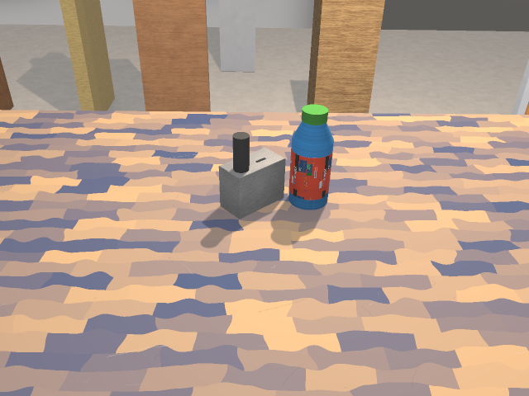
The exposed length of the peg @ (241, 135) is 4cm.
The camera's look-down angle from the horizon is 33 deg.
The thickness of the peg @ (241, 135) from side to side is 2cm.
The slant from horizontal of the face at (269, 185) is 90 deg.
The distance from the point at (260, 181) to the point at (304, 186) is 5cm.
